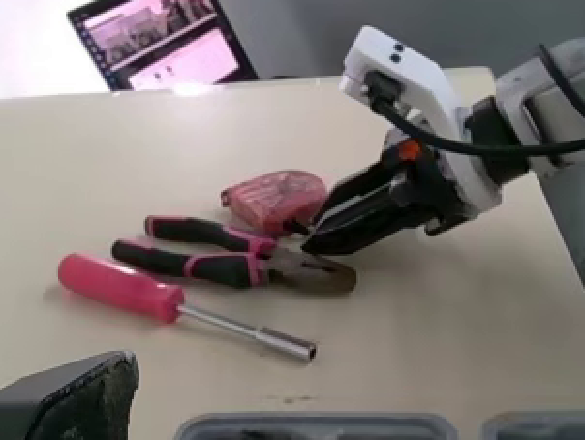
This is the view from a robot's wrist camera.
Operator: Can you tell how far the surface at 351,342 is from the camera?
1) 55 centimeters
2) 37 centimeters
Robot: 2
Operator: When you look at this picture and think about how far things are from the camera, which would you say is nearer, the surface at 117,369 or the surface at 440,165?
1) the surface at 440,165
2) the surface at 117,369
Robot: 2
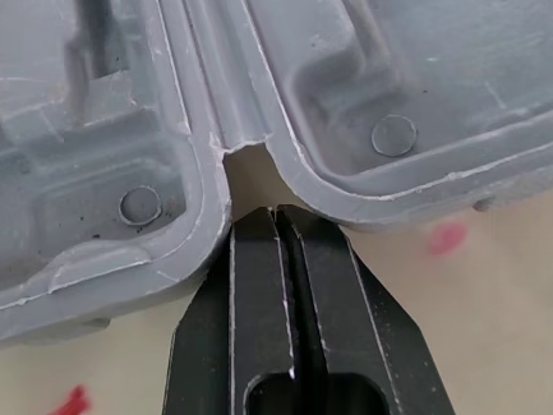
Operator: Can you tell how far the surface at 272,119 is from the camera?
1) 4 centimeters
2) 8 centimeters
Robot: 2
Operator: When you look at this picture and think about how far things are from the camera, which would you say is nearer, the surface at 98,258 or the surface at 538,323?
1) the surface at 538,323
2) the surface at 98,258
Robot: 2
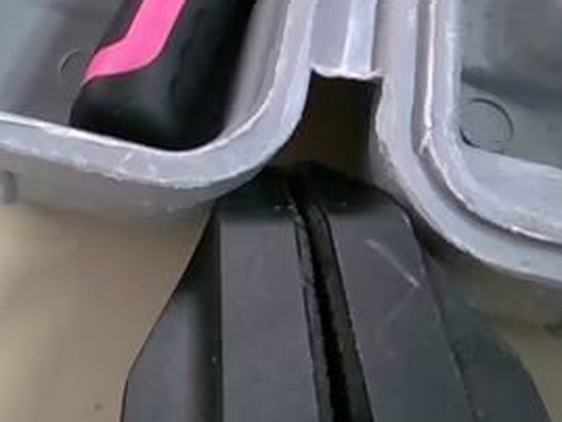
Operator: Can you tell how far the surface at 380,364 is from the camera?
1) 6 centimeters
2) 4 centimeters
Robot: 1
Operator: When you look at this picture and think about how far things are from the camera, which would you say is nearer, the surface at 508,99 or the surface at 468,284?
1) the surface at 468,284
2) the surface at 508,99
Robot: 1
